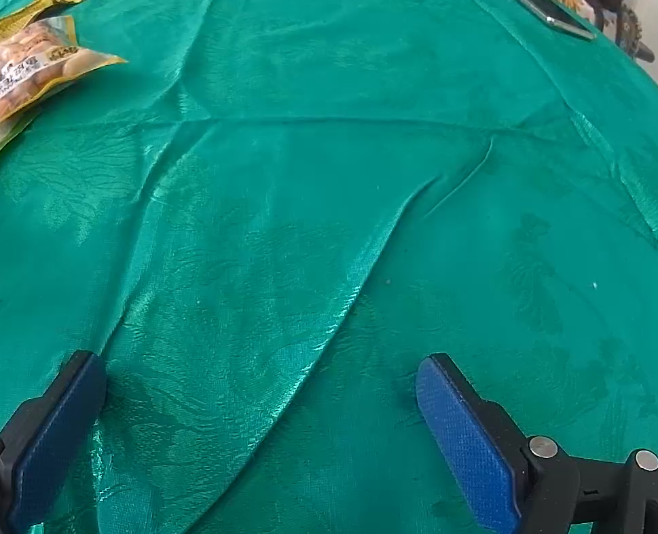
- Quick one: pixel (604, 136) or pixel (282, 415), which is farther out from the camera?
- Pixel (604, 136).
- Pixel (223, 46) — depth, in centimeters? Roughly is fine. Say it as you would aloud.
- Twenty-one centimetres.
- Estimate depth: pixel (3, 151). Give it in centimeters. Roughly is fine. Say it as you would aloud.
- Fifteen centimetres.
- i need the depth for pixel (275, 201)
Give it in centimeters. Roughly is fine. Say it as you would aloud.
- Fifteen centimetres.
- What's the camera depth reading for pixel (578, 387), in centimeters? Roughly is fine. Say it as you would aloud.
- Twelve centimetres.
